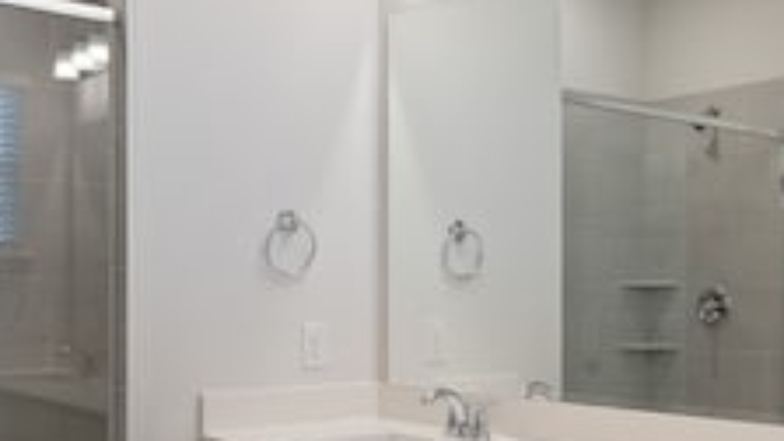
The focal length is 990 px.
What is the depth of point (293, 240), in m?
2.585
